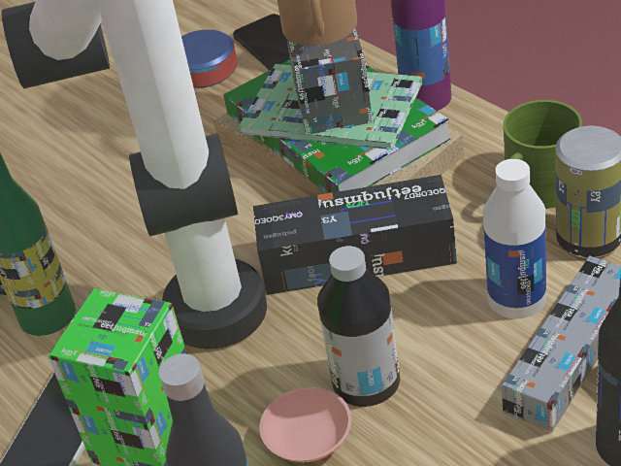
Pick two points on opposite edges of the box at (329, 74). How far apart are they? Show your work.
Real size ≈ 9.2 cm
Opposite edges: (324, 45), (339, 128)
Apparent size = √((339 - 324)² + (128 - 45)²) = 84 px
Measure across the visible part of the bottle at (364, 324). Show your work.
Real size ≈ 6.2 cm
Opposite edges: (322, 331), (392, 321)
Apparent size = √((392 - 322)² + (331 - 321)²) = 71 px
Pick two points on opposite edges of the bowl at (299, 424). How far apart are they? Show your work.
Real size ≈ 8.2 cm
Opposite edges: (260, 424), (350, 424)
Apparent size = 350 - 260 = 90 px
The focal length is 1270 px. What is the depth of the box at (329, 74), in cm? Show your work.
Distance from the camera = focal length · real size / apparent size = 1270 · 9.2 / 84 = 139.1 cm
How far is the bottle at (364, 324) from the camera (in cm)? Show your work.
Distance from the camera = focal length · real size / apparent size = 1270 · 6.2 / 71 = 110.9 cm
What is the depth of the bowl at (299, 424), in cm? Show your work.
Distance from the camera = focal length · real size / apparent size = 1270 · 8.2 / 90 = 115.7 cm
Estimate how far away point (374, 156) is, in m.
1.333
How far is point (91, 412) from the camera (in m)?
1.003
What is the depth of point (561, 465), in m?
1.086
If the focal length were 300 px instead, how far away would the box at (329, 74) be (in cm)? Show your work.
Distance from the camera = focal length · real size / apparent size = 300 · 9.2 / 84 = 32.9 cm
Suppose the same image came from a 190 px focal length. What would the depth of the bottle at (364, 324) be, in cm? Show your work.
Distance from the camera = focal length · real size / apparent size = 190 · 6.2 / 71 = 16.6 cm
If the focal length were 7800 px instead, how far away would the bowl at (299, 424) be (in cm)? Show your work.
Distance from the camera = focal length · real size / apparent size = 7800 · 8.2 / 90 = 710.7 cm
